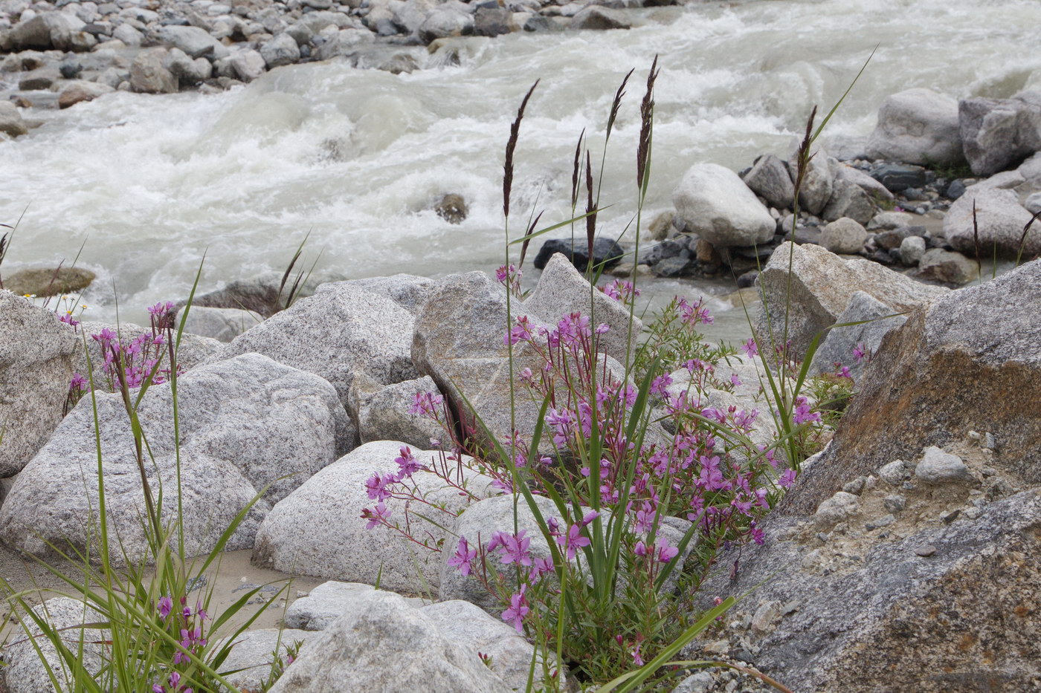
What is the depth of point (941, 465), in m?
2.10
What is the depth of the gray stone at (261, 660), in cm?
235.4
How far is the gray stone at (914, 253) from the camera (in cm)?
952.3
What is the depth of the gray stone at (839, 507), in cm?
221.9
